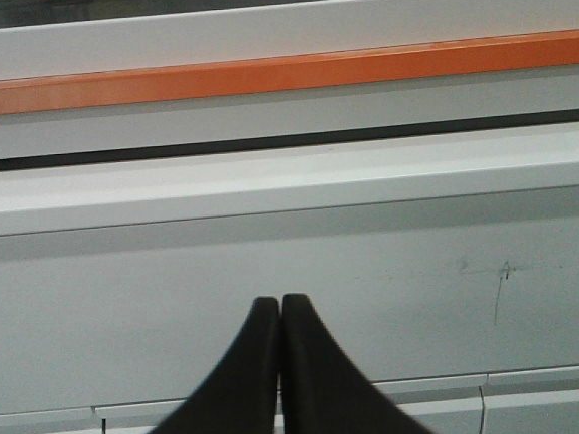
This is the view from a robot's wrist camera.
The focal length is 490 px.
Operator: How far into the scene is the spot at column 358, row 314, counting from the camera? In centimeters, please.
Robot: 41.8 centimeters
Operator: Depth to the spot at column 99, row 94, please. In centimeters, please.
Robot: 36.0 centimeters
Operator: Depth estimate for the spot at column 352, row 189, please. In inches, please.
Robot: 14.2 inches
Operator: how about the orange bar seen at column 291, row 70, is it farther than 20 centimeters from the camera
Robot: yes
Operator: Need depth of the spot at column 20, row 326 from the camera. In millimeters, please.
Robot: 416 millimeters
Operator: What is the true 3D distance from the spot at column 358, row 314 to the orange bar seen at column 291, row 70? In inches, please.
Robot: 8.1 inches
